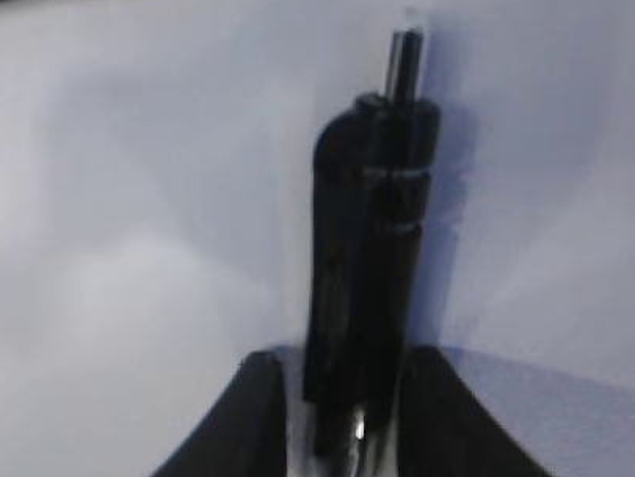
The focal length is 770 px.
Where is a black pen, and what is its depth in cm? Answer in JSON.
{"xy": [367, 272], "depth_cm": 10.3}
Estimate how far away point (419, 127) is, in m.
0.098
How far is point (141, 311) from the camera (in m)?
0.122
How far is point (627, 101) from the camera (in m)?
0.101
